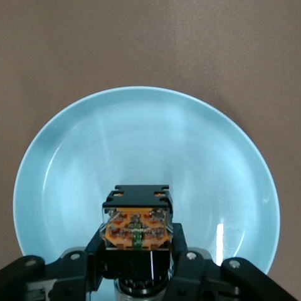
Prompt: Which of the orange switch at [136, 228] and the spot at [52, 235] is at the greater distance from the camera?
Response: the spot at [52, 235]

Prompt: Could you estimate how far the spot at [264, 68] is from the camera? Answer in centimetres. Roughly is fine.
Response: 16cm

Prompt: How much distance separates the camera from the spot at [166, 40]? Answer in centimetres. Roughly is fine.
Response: 17cm

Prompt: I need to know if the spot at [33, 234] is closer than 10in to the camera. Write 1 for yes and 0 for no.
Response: 1

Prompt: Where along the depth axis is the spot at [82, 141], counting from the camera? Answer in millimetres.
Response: 181mm

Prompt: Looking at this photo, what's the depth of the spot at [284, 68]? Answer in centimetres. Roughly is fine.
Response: 16cm

